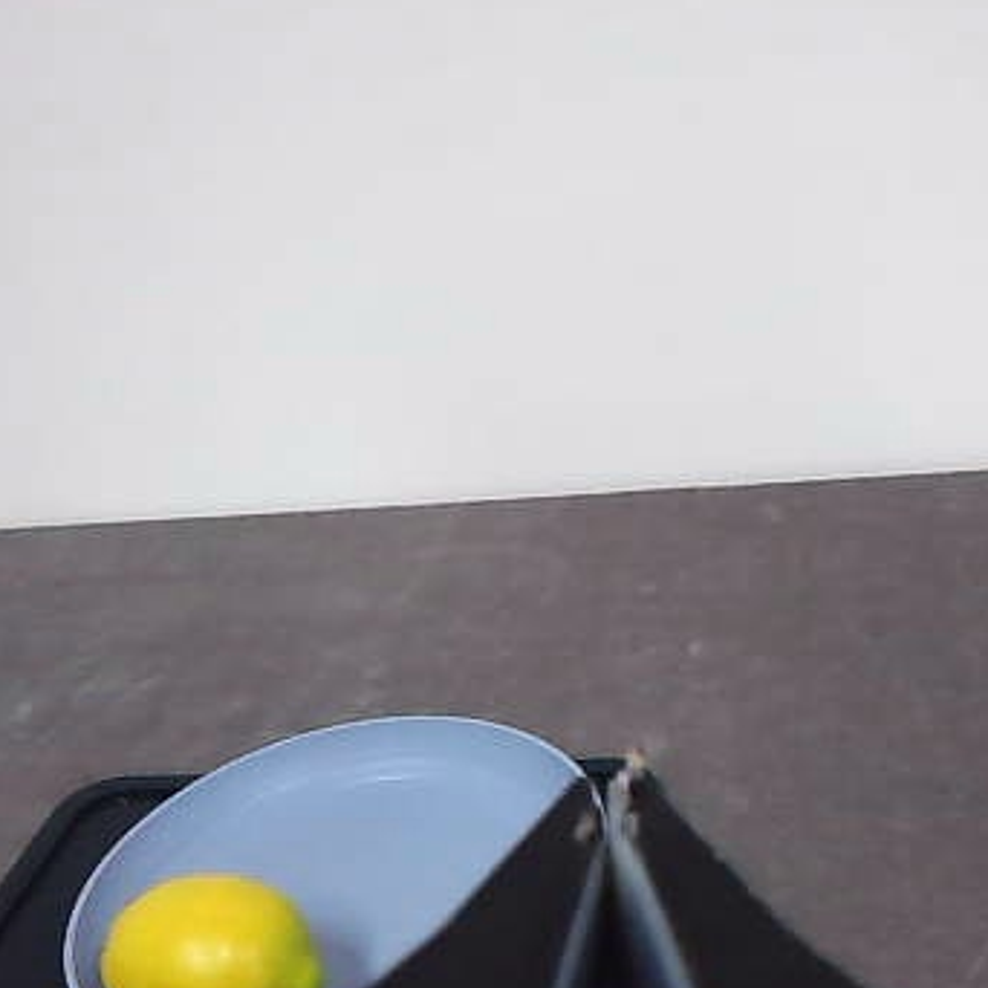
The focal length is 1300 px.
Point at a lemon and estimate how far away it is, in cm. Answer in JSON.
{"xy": [212, 966], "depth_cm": 41.4}
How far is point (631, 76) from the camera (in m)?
0.708
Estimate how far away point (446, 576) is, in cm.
74.4
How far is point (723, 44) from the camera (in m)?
0.698
